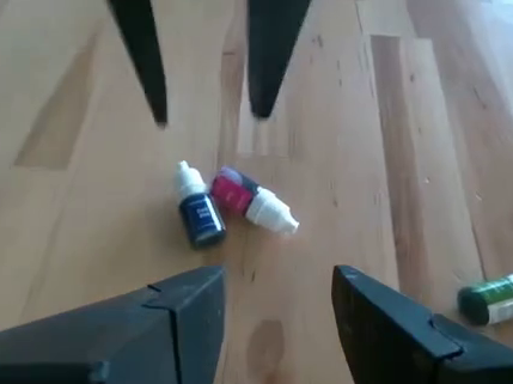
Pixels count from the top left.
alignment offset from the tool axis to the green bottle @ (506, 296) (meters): right: 0.105, down: 0.039
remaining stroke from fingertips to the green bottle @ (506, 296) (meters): 0.052
